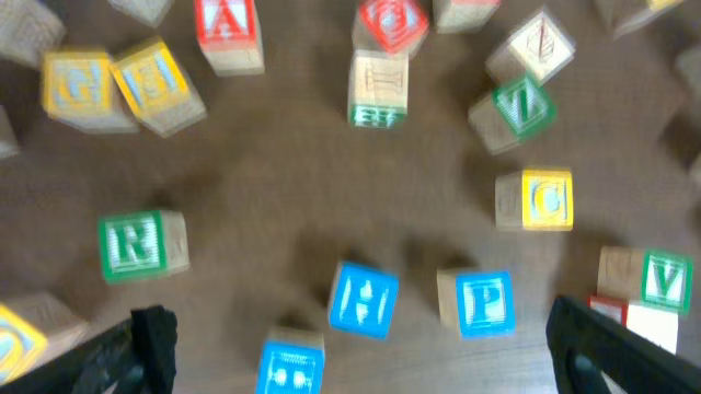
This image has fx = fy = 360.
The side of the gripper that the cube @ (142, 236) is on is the left.
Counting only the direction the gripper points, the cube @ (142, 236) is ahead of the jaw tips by 77 millimeters.
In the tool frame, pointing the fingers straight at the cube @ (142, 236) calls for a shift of 102 millimeters to the left and 22 millimeters down.
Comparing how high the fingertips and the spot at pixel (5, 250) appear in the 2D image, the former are lower.
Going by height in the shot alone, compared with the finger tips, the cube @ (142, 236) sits higher.
